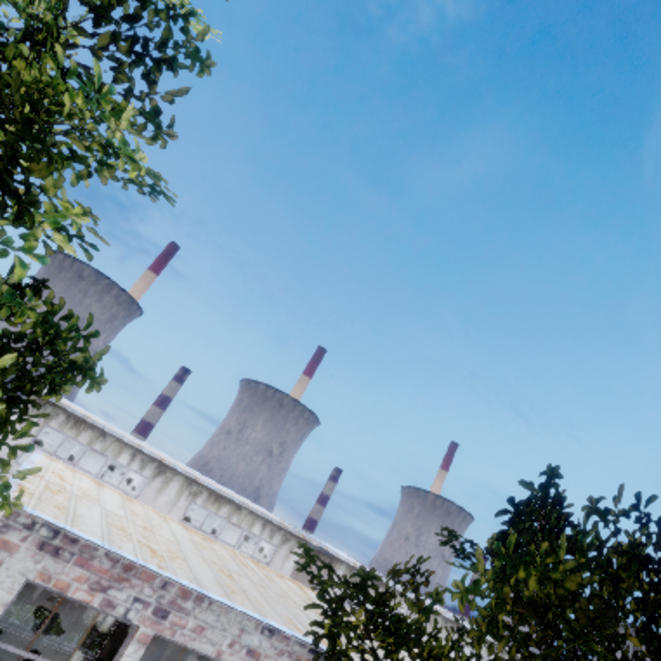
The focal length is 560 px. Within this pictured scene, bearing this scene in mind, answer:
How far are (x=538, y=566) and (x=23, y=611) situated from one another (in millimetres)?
25955

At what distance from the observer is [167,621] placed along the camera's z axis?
9.05 metres

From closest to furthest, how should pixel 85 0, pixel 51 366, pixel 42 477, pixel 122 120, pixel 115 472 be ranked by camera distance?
pixel 122 120 → pixel 85 0 → pixel 51 366 → pixel 42 477 → pixel 115 472

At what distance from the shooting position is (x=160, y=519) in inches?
544

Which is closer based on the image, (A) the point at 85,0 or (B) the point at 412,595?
(A) the point at 85,0

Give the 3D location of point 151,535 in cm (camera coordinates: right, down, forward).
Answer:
(-328, 393, 1143)

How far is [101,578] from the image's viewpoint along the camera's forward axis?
8.83m

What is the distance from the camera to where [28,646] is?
61.6 ft

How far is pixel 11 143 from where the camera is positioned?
4.56 meters

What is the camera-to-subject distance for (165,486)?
3063 cm

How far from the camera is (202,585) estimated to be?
9.55m

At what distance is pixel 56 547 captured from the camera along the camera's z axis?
8.68 m

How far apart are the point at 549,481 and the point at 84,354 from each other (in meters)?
5.91

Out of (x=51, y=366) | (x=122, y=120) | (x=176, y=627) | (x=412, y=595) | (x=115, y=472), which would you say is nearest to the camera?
(x=122, y=120)

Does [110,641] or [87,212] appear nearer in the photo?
[87,212]

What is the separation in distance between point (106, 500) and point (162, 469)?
747 inches

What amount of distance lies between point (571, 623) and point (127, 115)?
253 inches

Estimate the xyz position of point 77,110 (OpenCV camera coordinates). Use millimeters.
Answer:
(-2134, -1929, 5205)

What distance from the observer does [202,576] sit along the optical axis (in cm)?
1018

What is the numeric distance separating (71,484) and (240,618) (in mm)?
4788

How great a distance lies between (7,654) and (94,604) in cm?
1290

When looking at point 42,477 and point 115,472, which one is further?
point 115,472

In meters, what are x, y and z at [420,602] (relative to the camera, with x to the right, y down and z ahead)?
(1.13, 3.23, 6.56)
